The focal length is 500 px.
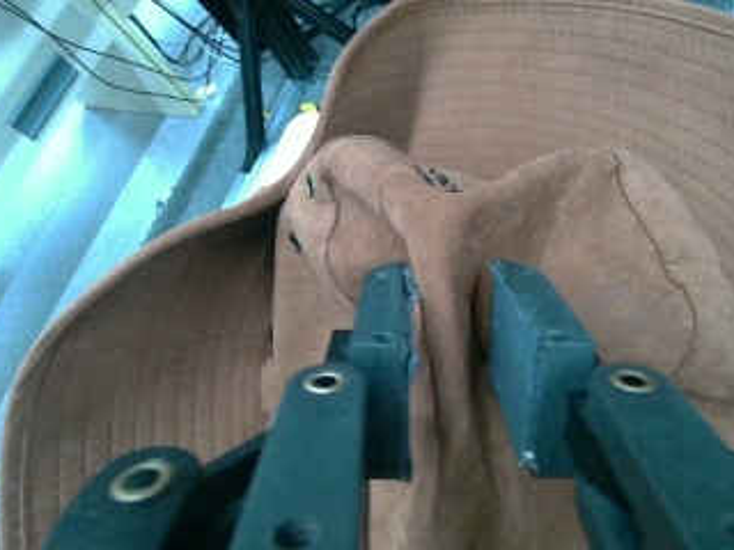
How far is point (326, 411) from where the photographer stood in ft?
0.220

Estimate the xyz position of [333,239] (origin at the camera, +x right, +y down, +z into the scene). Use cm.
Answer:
(-1.0, -1.1, 16.2)

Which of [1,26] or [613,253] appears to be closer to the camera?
[613,253]

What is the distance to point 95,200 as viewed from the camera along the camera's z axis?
1608 millimetres

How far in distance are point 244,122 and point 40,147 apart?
51.6 cm

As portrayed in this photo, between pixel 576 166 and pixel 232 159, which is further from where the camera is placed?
pixel 232 159

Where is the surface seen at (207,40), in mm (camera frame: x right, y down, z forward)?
(-488, -724, 1562)

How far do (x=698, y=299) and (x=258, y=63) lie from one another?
4.473ft

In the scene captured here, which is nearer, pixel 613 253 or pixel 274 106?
pixel 613 253

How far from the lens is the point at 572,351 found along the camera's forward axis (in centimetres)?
7.8

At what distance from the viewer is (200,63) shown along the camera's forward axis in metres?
1.601

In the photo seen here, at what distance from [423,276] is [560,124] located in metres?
0.161

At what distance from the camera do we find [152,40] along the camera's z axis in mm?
1465

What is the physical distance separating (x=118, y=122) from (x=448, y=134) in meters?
1.783

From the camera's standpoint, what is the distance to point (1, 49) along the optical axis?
3.688ft

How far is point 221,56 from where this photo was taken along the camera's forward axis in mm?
1610

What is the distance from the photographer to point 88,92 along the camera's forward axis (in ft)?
5.668
